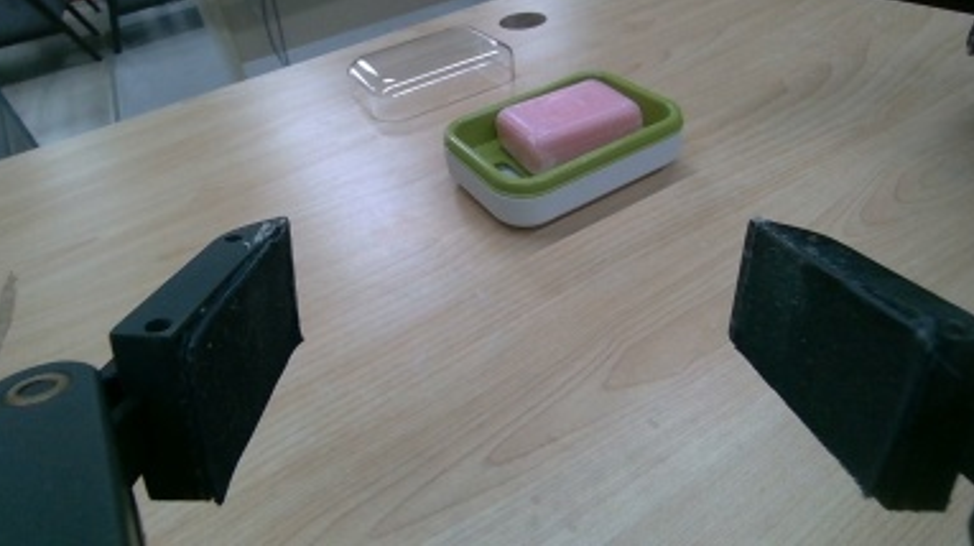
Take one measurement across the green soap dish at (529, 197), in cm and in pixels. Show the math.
Physical span ≈ 13.5 cm
Edge pixels: (463, 186), (672, 102)
Span in the image = √((672 - 463)² + (186 - 102)²) = 225 px
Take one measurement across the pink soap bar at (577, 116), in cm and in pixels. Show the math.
Physical span ≈ 7.8 cm
Edge pixels: (504, 147), (624, 97)
Span in the image = √((624 - 504)² + (147 - 97)²) = 130 px
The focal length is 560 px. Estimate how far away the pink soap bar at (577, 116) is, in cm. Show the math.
Distance from the camera = focal length · physical span / span in the image = 560 · 7.8 / 130 = 33.6 cm
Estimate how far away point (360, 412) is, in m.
0.243
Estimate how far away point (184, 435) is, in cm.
7.0
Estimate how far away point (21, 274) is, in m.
0.361
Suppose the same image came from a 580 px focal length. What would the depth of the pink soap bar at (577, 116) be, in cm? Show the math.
Distance from the camera = focal length · physical span / span in the image = 580 · 7.8 / 130 = 34.8 cm
